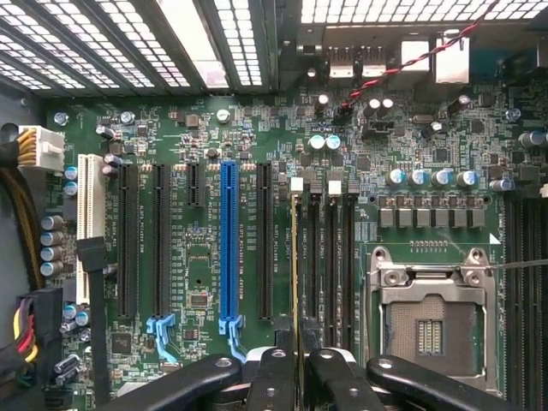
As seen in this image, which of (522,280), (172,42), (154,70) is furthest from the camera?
(522,280)

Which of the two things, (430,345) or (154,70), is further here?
(430,345)

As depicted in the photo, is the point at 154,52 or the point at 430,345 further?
the point at 430,345

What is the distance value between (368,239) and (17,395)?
202mm

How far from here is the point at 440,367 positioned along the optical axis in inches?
7.53

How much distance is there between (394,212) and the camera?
0.644ft

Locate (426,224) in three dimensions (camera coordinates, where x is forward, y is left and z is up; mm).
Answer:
(191, -87, -9)

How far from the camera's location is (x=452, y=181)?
0.196 m

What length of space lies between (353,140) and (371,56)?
0.047 m

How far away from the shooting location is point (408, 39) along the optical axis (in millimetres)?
170

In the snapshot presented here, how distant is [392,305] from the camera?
0.193m

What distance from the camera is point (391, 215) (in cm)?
19.2

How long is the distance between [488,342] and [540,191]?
0.090 m

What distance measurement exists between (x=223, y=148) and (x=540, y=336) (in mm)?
213

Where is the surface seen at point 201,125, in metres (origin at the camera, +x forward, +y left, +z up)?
(0.203, 0.043, 0.051)

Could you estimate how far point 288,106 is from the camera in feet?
0.660

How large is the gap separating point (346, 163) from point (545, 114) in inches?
4.73

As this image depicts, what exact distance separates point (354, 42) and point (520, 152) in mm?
117

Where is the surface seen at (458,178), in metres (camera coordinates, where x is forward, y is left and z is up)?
(0.194, -0.107, 0.018)

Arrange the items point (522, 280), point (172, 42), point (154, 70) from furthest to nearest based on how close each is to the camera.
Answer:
1. point (522, 280)
2. point (154, 70)
3. point (172, 42)

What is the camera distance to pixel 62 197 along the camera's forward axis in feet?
0.671

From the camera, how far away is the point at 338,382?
0.090 metres
